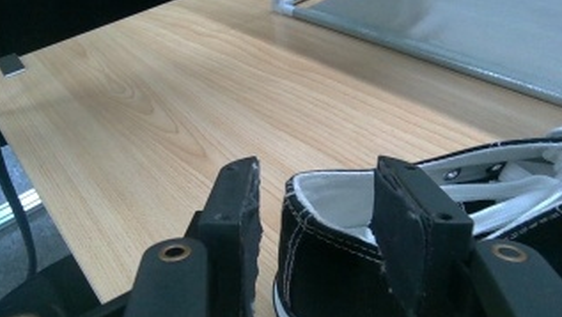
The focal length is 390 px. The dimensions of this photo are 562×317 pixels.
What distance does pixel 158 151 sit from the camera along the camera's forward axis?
0.279 m

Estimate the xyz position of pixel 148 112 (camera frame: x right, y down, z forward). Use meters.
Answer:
(-0.109, -0.038, 0.318)

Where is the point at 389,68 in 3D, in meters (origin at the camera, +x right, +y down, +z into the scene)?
(0.093, -0.078, 0.332)

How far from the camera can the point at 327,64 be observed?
34.7cm

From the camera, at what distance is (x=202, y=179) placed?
0.253 metres

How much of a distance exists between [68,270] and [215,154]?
156mm

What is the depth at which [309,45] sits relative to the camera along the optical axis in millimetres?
377

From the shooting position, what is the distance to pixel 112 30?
455 millimetres

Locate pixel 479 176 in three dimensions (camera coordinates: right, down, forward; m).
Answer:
(0.082, 0.007, 0.157)

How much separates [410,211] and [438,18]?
37.2 cm

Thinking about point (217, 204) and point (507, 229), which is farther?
point (507, 229)

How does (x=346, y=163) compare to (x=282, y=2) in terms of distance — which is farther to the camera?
(x=282, y=2)

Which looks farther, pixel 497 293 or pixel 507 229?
pixel 507 229

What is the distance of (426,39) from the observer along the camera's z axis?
0.359 metres

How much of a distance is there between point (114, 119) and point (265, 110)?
125 millimetres

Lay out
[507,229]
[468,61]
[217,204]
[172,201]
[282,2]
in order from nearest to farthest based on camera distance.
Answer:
[217,204], [507,229], [172,201], [468,61], [282,2]

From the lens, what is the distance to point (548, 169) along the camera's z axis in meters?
0.142

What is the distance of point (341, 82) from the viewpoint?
0.324 meters

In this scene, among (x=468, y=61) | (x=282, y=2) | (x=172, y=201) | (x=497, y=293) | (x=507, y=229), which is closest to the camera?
(x=497, y=293)

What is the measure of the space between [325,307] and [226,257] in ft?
0.222

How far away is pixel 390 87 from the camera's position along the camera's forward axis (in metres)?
0.310

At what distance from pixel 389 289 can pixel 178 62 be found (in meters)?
0.330
